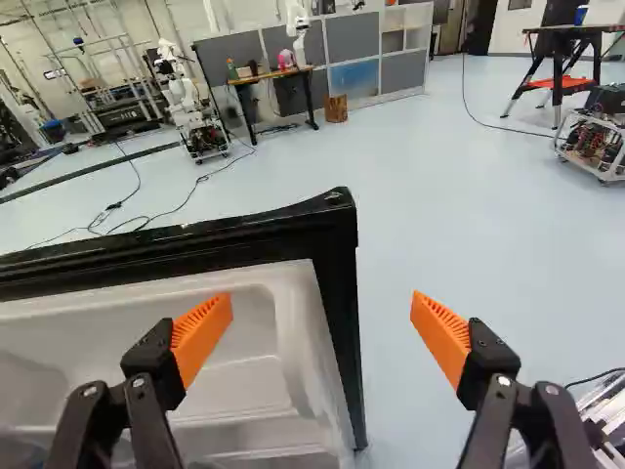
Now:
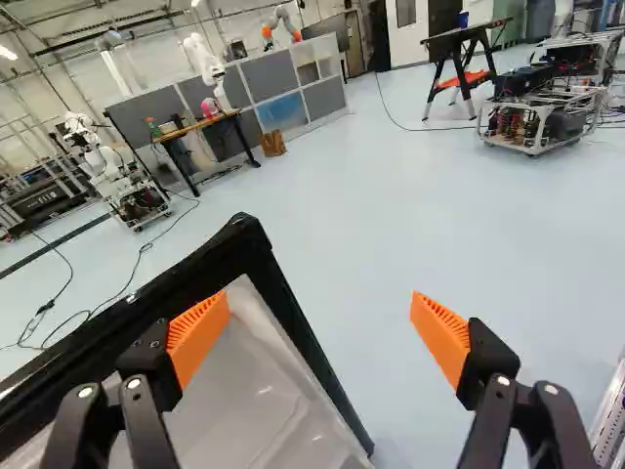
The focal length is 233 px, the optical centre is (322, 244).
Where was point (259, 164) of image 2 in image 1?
[317, 127]
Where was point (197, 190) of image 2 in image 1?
[256, 139]
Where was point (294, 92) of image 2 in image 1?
[372, 59]
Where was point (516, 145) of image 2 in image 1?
[589, 166]
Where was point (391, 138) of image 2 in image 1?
[458, 129]
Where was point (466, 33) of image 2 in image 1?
[577, 32]
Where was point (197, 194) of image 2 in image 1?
[254, 143]
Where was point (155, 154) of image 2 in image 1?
[227, 96]
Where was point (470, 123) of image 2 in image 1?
[550, 132]
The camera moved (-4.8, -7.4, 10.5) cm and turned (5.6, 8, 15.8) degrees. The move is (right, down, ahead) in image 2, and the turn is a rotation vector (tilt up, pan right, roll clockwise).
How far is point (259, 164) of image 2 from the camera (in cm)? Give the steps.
Match in image 1: (317, 127)
Lens distortion: small
Corrected for the turn = (317, 127) rotated by (-5.6, -8, -15.8) degrees = (257, 162)
Disparity in x = 257 - 259 = -2 px, too small to triangulate
Estimated depth ≈ 332.2 cm
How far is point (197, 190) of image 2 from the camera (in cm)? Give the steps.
Match in image 1: (256, 139)
Lens distortion: small
Corrected for the turn = (256, 139) rotated by (-5.6, -8, -15.8) degrees = (198, 186)
Disparity in y = 186 - 190 = -4 px, too small to triangulate
Estimated depth ≈ 321.9 cm
